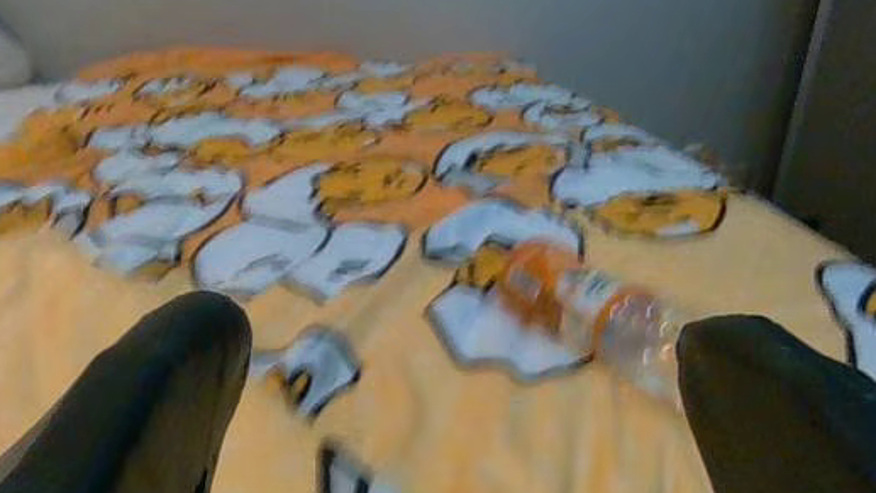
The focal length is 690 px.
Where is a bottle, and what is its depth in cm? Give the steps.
Position in the image: (610, 319)
Edges: (580, 354), (620, 281)
Size in the image = √((620 - 580)² + (354 - 281)²) = 83 px
Physical size ≈ 4.9 cm
Distance from the camera = focal length · physical size / size in the image = 690 · 4.9 / 83 = 40.7 cm
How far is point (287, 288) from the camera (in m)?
0.486
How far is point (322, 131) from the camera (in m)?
0.853
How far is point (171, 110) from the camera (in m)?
0.958
